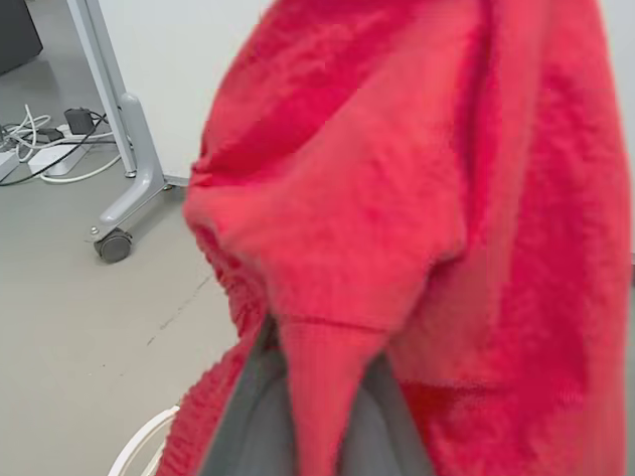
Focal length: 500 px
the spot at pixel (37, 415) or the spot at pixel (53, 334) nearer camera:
the spot at pixel (37, 415)
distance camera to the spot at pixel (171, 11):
74.4 cm
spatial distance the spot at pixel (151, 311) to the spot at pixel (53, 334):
15.1 cm
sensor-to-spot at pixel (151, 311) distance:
78.1 cm
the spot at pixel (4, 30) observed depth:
186.7 cm
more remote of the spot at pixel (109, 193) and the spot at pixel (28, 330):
the spot at pixel (109, 193)
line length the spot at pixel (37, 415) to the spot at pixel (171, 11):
60.7 cm
